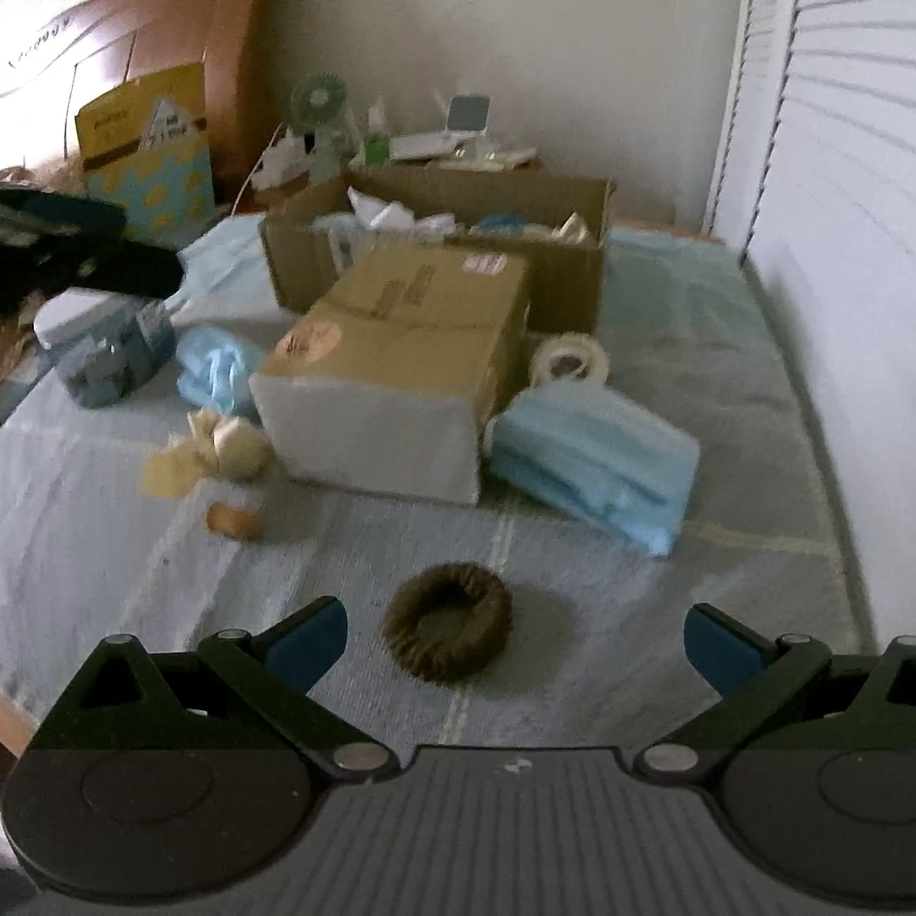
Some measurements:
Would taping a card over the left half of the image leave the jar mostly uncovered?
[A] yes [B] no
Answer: B
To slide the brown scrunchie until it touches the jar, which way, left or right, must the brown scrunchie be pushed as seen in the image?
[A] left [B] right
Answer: A
